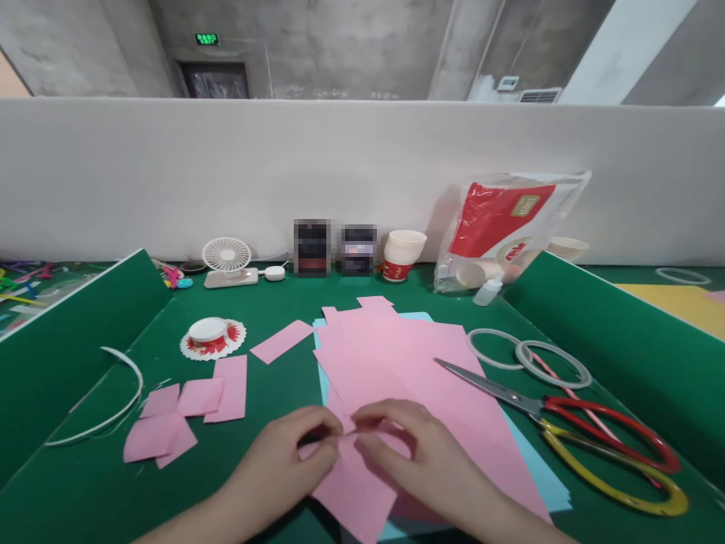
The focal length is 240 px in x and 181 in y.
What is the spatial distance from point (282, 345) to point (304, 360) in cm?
4.7

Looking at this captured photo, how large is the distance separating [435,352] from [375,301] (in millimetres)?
160

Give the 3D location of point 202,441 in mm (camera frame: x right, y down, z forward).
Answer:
(-172, 243, 236)

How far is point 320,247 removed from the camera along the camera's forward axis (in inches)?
22.31

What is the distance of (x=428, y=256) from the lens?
662 millimetres

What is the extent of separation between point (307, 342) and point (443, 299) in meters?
0.307

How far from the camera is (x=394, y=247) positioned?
510mm

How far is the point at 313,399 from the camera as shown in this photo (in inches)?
11.89

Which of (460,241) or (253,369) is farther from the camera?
(460,241)

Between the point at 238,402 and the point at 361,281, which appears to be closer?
the point at 238,402

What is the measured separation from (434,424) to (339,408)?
0.419 feet

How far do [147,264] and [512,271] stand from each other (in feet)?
2.381

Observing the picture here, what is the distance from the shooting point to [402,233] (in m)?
0.501

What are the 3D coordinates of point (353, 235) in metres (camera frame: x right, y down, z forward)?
(-0.023, -0.109, 0.559)

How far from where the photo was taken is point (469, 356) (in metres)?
0.399

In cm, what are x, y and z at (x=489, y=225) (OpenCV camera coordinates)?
(20.5, -10.2, 44.4)

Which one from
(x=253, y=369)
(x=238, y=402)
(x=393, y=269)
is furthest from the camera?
(x=393, y=269)

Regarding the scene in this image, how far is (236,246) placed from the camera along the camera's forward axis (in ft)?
1.518

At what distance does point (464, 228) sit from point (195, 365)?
1.703ft

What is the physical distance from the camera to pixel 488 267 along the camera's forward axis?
542 millimetres

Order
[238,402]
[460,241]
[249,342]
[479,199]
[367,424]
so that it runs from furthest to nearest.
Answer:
[460,241] → [479,199] → [249,342] → [238,402] → [367,424]

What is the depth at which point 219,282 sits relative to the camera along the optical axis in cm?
48.7

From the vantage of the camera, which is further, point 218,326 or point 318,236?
point 318,236
